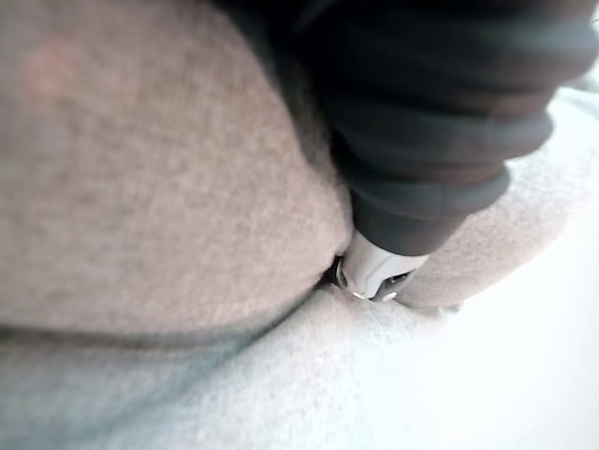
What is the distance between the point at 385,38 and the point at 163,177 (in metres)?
0.045

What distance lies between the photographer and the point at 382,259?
0.075 meters

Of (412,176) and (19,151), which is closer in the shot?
(19,151)

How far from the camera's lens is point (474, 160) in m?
0.061

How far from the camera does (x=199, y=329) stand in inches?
2.83

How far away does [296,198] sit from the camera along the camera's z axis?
0.226 feet

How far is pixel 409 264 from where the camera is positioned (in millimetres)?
76

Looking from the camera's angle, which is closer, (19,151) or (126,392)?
(19,151)

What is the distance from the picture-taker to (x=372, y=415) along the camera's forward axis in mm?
81

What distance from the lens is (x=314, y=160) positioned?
0.067 m

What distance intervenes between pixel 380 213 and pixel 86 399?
0.255 ft

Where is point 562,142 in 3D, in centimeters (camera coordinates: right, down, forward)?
(8.4, -3.0, 9.4)

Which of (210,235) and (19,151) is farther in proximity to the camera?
(210,235)

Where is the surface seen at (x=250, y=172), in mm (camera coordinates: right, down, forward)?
(-12, -13, 60)

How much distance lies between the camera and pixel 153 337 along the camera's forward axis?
0.067 m

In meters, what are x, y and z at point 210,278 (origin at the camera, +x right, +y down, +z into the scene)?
(-0.023, 0.011, 0.068)

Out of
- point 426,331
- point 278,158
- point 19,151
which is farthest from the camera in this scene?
point 426,331

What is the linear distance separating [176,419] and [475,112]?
0.302 ft

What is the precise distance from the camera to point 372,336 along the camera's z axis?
9.2cm

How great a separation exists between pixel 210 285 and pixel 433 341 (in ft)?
0.265

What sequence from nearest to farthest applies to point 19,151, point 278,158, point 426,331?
point 19,151 → point 278,158 → point 426,331

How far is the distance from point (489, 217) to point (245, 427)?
86mm

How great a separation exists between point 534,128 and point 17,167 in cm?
9.1
